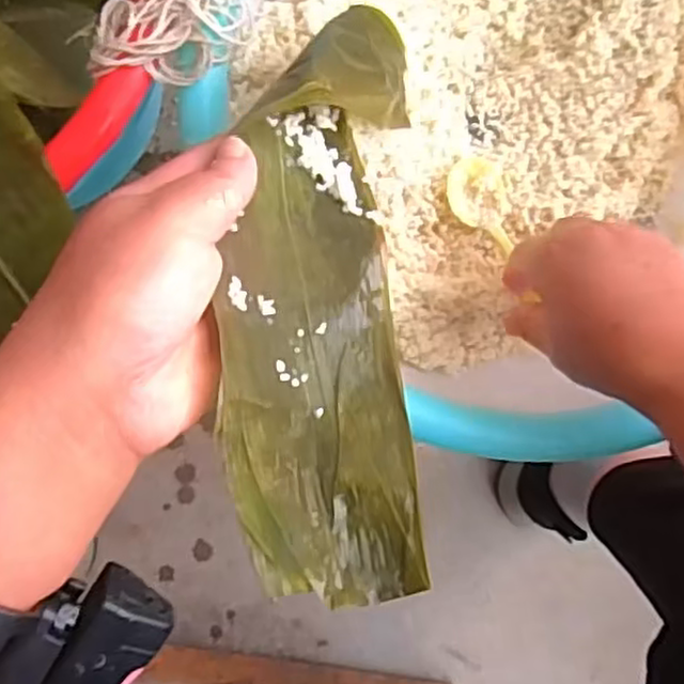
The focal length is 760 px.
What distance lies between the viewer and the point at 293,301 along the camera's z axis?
30.6 centimetres

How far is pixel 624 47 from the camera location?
0.466 meters

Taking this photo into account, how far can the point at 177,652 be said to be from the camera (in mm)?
765

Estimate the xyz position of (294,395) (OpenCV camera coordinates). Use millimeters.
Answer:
(-18, 20, 291)

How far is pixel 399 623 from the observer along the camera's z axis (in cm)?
78.0

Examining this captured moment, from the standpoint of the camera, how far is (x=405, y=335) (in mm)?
440

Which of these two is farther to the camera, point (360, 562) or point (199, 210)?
point (360, 562)

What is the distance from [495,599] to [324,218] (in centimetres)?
57.4

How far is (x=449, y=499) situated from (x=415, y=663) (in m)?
0.174

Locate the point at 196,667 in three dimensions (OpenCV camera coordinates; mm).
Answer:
(-144, 320, 755)

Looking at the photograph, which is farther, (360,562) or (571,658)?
(571,658)

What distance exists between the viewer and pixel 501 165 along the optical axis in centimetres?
49.0

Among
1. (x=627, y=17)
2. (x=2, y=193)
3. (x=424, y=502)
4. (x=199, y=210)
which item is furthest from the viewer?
(x=424, y=502)

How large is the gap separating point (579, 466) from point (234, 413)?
0.466 metres

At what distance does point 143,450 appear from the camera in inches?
10.03

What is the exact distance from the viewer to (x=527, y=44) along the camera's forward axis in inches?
19.06

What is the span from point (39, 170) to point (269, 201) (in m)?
0.125

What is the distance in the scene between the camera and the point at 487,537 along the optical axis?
77.3 cm

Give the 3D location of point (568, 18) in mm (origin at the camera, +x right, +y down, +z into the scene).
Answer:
(141, -203, 477)

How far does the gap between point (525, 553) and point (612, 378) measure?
47.7 cm

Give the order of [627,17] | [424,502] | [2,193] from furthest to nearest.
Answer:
[424,502]
[627,17]
[2,193]

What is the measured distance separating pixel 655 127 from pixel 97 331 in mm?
391
